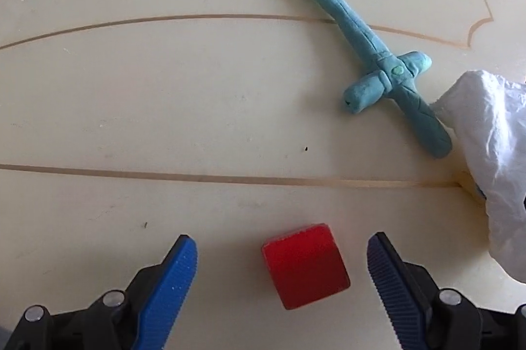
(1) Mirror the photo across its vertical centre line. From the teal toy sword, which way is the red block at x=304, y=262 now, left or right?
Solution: Right
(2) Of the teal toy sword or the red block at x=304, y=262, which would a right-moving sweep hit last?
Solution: The teal toy sword
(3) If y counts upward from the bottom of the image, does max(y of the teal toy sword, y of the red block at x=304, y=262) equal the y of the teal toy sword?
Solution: Yes
